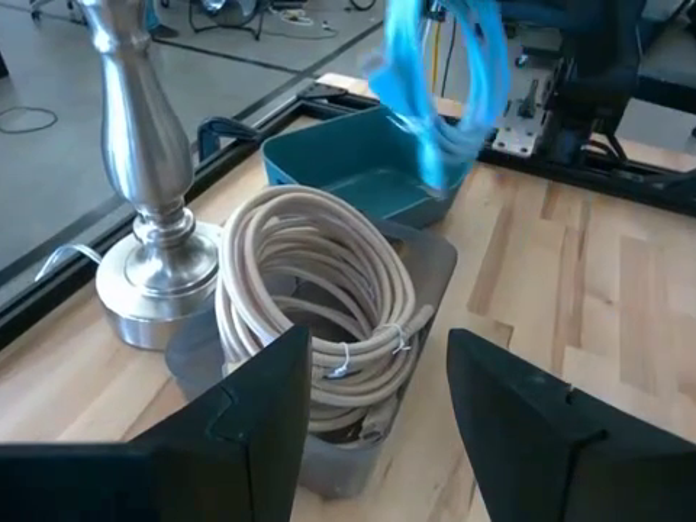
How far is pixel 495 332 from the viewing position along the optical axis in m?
0.409

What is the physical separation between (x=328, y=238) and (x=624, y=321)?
0.284 m

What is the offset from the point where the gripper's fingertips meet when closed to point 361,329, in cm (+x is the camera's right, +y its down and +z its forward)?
(0.3, 3.5, 26.4)

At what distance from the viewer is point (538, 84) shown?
0.598m

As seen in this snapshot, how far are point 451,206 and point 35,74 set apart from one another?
3375 millimetres

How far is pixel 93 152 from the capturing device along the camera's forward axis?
2297 millimetres

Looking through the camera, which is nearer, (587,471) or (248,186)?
(587,471)

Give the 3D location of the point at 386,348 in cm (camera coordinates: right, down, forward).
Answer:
(2.3, 5.4, 28.9)

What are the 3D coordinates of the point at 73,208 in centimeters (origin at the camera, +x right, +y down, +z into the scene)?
(-116.8, -22.4, 195.8)

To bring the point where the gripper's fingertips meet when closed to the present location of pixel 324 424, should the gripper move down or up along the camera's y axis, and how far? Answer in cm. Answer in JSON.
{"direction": "down", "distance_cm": 8.1}

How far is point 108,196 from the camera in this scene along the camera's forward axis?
2.041 m

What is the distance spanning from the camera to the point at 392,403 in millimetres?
308

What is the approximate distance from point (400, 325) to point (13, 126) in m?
2.886

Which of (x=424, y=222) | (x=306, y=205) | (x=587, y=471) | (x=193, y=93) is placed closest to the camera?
(x=587, y=471)

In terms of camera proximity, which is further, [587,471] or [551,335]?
[551,335]

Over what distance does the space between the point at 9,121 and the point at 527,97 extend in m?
2.817

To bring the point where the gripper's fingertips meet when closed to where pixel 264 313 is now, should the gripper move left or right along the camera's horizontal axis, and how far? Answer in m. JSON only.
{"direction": "left", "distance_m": 0.054}

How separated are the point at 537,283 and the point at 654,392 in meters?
0.134

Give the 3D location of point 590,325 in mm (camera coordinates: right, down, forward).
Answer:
(217, 58, 423)

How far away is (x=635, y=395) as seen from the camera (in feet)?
1.211

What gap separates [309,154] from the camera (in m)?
0.526

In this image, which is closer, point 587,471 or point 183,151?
point 587,471

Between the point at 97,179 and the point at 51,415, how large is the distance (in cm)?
209.4

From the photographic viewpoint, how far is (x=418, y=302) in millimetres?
351

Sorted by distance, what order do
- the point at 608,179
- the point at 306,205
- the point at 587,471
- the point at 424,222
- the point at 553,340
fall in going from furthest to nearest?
the point at 608,179
the point at 424,222
the point at 553,340
the point at 306,205
the point at 587,471

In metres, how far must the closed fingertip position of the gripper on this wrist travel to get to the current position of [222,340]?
0.196

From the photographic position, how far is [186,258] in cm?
37.9
